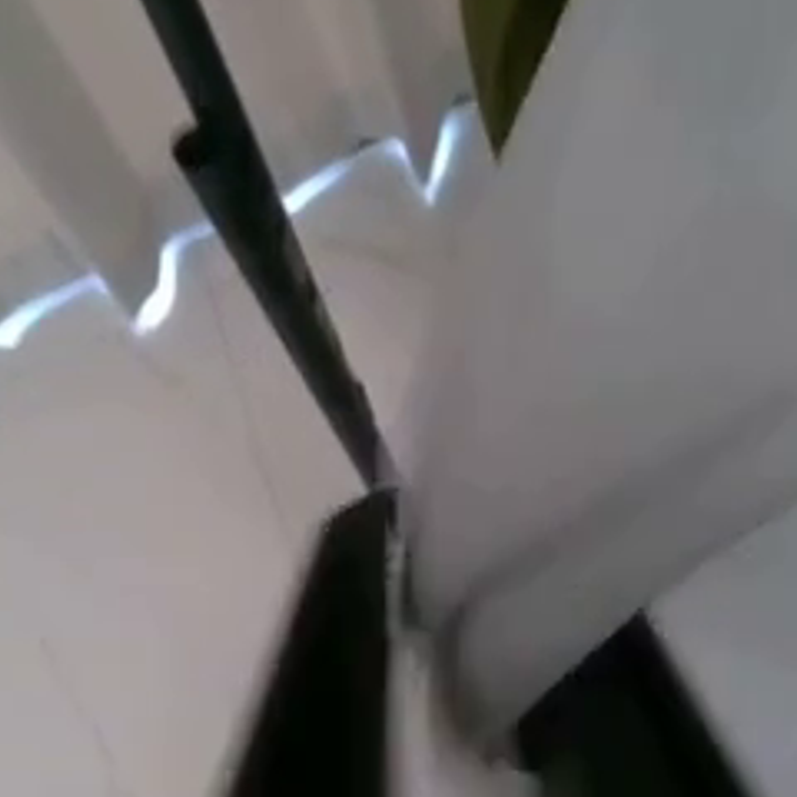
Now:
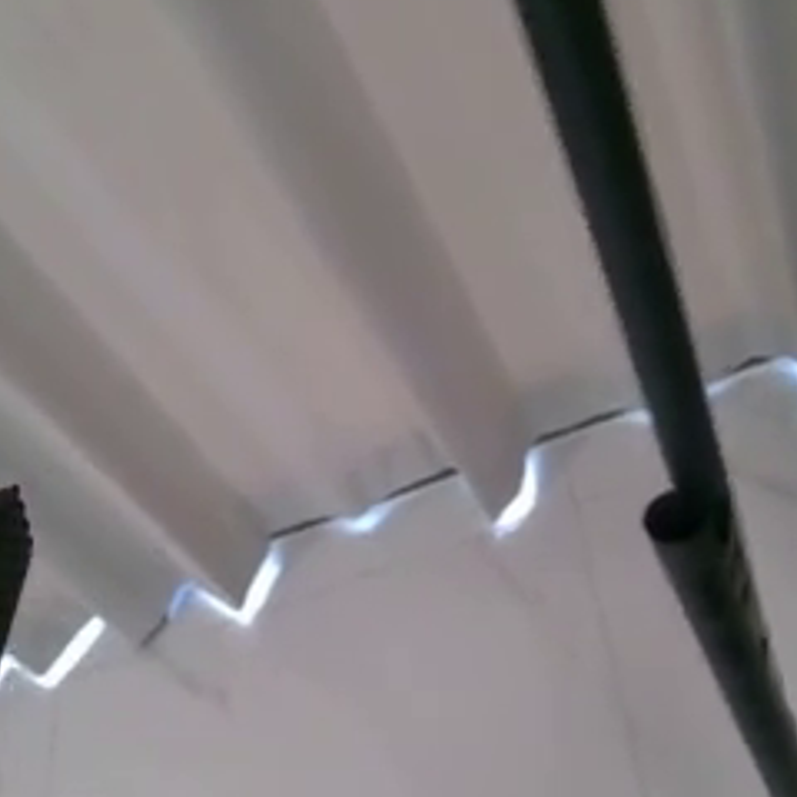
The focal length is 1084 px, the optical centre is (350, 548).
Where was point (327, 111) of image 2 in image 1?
out of view
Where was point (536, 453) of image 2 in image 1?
[170, 249]
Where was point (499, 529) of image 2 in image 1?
[140, 327]
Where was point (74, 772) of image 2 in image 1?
out of view
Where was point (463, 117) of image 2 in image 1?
out of view
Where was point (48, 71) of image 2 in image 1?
out of view
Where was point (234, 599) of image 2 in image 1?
out of view
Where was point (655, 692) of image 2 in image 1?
[295, 454]
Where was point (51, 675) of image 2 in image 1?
out of view
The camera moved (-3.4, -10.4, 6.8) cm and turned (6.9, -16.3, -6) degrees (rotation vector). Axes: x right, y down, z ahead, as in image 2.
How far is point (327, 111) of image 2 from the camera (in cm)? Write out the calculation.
Match in image 1: out of view, so can't triangulate
Depth by eye ≈ 102.8 cm
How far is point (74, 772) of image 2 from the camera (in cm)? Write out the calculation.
Match in image 1: out of view, so can't triangulate
Depth by eye ≈ 150.0 cm
